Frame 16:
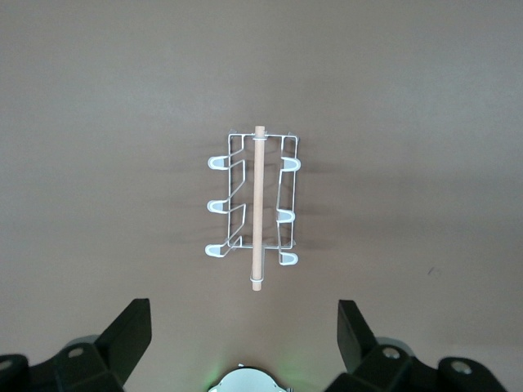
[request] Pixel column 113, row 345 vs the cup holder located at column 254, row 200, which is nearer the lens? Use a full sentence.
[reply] Comparing pixel column 113, row 345 and the cup holder located at column 254, row 200, the smaller distance from the camera belongs to pixel column 113, row 345.
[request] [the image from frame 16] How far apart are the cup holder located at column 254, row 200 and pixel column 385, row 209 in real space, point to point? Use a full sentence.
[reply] The 3D distance between the cup holder located at column 254, row 200 and pixel column 385, row 209 comes to 313 mm.
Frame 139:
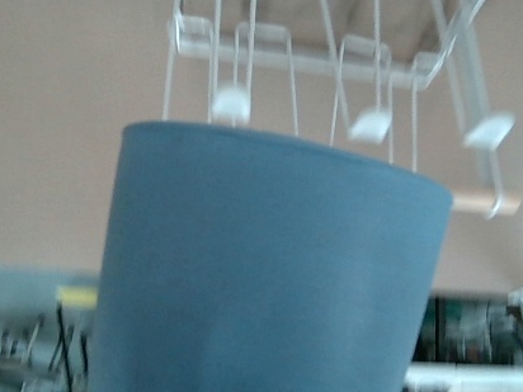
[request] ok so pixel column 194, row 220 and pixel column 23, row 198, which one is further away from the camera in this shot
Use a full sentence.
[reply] Comparing pixel column 23, row 198 and pixel column 194, row 220, the more distant object is pixel column 23, row 198.
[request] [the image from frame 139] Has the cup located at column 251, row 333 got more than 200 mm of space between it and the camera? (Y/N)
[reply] N
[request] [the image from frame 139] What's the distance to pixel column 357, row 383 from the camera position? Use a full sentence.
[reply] Pixel column 357, row 383 lies at roughly 101 mm from the camera.
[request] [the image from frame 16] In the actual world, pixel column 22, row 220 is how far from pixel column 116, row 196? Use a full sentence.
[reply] Pixel column 116, row 196 lies at a distance from pixel column 22, row 220 of about 215 mm.
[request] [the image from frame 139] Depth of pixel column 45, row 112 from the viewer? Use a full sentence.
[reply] The distance between the lens and pixel column 45, row 112 is 529 mm.
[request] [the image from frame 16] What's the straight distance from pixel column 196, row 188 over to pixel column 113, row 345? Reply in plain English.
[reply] Straight-line distance, pixel column 196, row 188 to pixel column 113, row 345: 539 mm.
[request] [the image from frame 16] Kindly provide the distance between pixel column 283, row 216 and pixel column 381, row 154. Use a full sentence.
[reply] The distance of pixel column 283, row 216 from pixel column 381, row 154 is about 264 mm.
